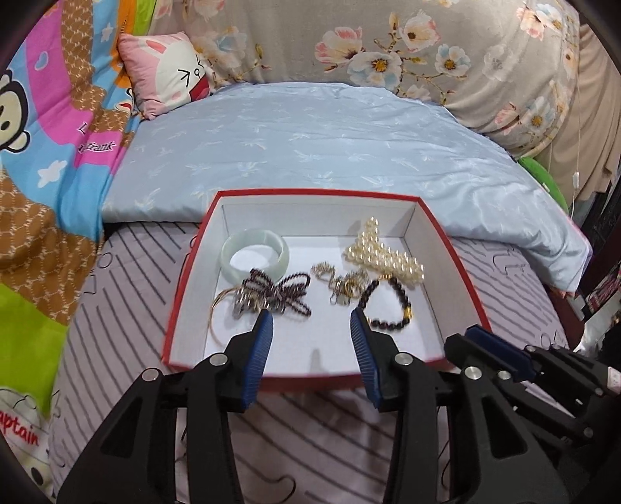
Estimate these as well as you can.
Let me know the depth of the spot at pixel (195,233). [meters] 0.270
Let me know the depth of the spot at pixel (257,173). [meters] 0.310
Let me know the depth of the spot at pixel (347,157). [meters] 0.372
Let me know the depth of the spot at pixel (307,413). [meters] 0.151
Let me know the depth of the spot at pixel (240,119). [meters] 0.479
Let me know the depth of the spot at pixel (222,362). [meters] 0.074
